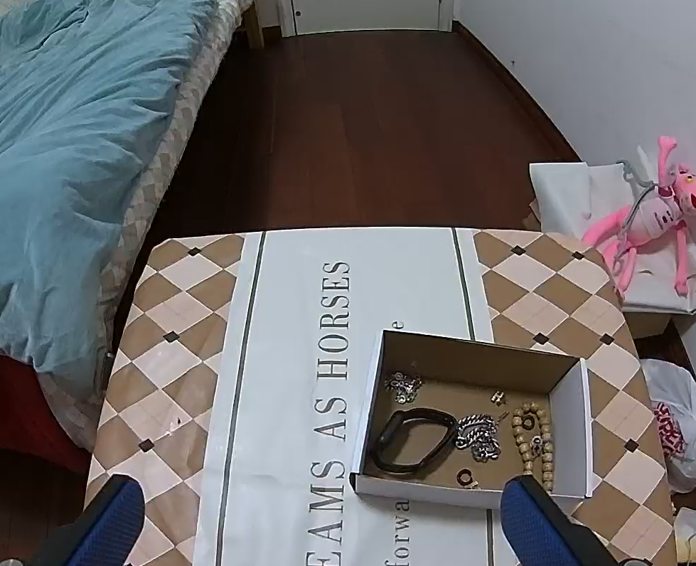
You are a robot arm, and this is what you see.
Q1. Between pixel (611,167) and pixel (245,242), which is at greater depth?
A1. pixel (611,167)

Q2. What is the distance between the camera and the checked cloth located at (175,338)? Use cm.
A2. 42.9

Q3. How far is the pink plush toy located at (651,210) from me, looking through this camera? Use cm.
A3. 77.6

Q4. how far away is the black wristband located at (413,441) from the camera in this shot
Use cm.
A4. 35.6

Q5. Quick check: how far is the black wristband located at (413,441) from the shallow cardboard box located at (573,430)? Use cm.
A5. 13.9

